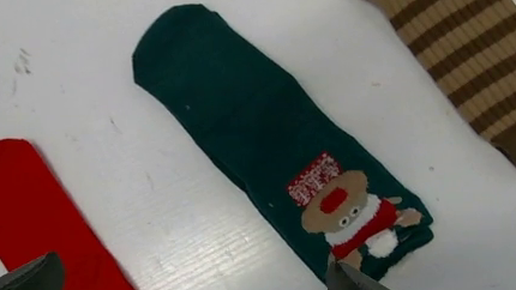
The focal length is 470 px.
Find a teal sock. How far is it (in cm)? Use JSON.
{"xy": [329, 198], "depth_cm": 34.0}
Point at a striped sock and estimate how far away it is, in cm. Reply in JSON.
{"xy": [514, 88], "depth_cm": 32.5}
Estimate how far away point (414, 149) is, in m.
0.34
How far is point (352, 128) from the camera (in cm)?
35.3
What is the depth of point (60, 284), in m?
0.15
